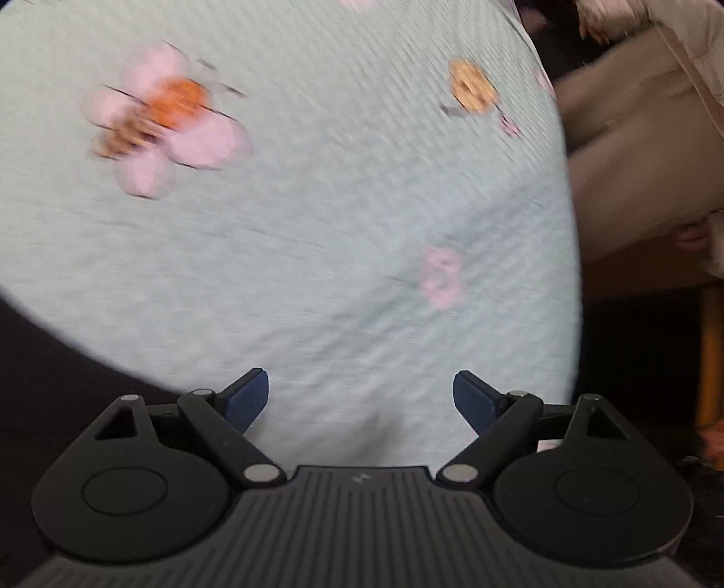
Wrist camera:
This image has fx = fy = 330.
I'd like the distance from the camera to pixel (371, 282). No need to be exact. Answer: 0.25 metres
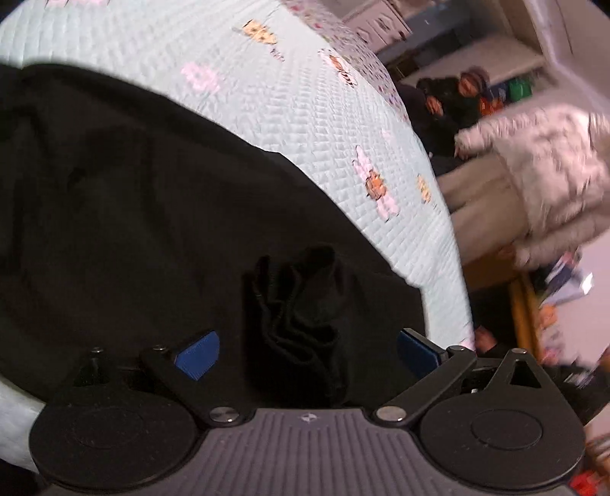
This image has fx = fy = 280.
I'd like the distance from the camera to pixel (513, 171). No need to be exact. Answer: 0.73 metres
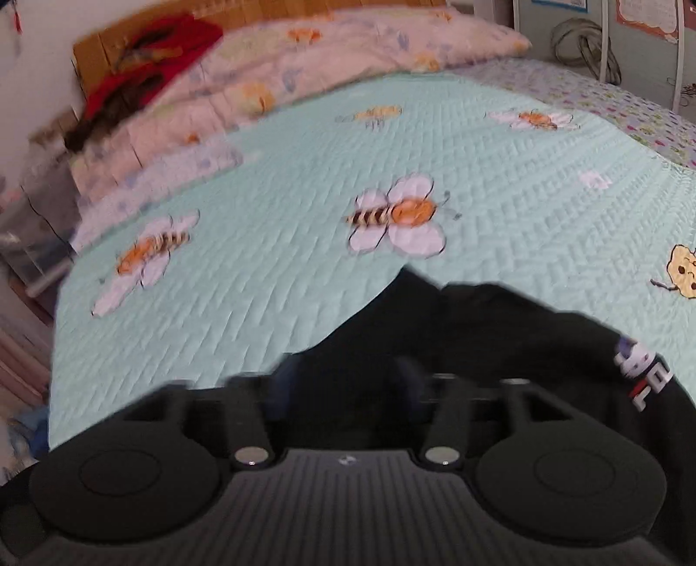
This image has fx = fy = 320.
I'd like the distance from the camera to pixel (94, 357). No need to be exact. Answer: 0.25 metres
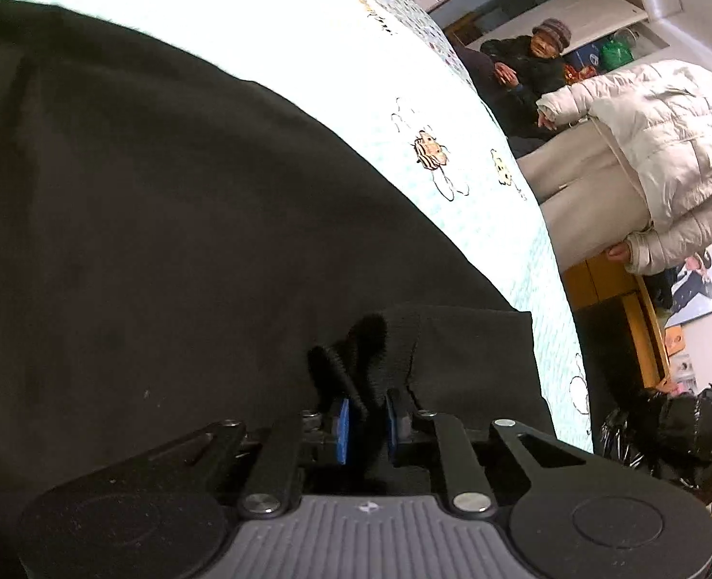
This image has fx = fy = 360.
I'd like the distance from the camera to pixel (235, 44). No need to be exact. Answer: 0.21 metres
